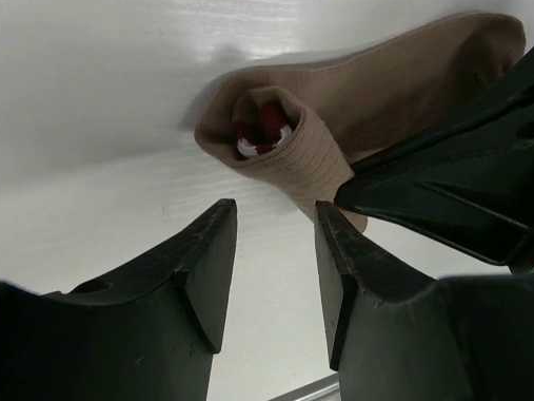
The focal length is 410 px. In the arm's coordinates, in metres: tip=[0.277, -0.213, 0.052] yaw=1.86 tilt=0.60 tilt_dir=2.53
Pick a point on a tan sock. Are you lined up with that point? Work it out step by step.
Tan sock: at (354, 106)
Where the gripper would land if it went straight down: (258, 188)
Gap right in the picture ≈ 0.065 m
Gap up in the picture ≈ 0.010 m
Picture right, in the arm's axes = (cos(yaw), sin(yaw)) = (cos(1.86), sin(1.86)) = (-0.285, 0.958)
Picture up, in the arm's axes = (-sin(yaw), cos(yaw)) = (-0.958, -0.285)
Move = gap right · picture right + gap up · picture up = 0.065 · (-0.285, 0.958) + 0.010 · (-0.958, -0.285) = (-0.028, 0.059) m
Goal = tip + move = (0.277, -0.213) + (-0.028, 0.059) = (0.249, -0.154) m
Length of the move = √((-0.028)² + 0.059²) = 0.065 m
Lined up (within 0.02 m)? 0.065 ≥ 0.02, so no
